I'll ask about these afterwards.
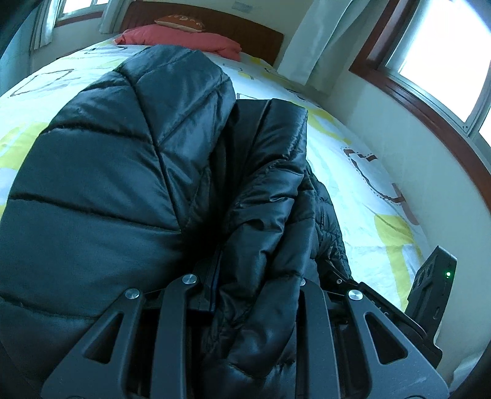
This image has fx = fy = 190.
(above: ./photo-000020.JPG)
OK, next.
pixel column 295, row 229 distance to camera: 9.0 cm
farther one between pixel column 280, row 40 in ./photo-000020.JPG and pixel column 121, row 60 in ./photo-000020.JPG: Pixel column 280, row 40 in ./photo-000020.JPG
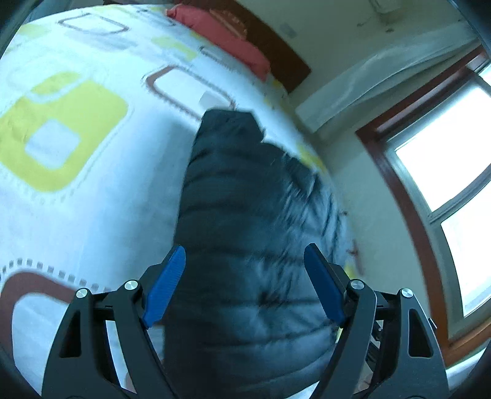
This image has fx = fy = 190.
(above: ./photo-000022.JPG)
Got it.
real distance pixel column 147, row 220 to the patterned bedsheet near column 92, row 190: 7.3 cm
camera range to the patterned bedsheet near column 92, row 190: 15.5 cm
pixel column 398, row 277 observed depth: 55.8 cm
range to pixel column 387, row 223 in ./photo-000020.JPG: 37.6 cm
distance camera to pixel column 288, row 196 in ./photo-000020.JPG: 9.9 cm
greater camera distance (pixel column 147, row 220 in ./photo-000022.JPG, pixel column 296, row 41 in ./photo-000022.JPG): Pixel column 296, row 41 in ./photo-000022.JPG
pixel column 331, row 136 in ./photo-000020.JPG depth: 60.1 cm
